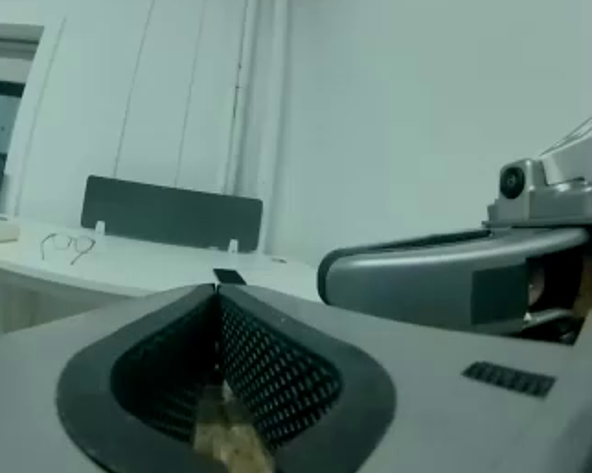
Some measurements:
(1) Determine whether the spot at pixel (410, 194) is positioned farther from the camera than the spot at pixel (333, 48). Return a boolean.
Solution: False
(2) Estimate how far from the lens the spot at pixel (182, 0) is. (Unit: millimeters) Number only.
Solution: 1098
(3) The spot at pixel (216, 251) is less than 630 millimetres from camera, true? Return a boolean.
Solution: False
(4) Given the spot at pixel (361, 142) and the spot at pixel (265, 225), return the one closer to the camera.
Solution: spot at pixel (361, 142)
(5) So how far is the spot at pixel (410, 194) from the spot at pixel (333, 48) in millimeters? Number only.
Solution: 888
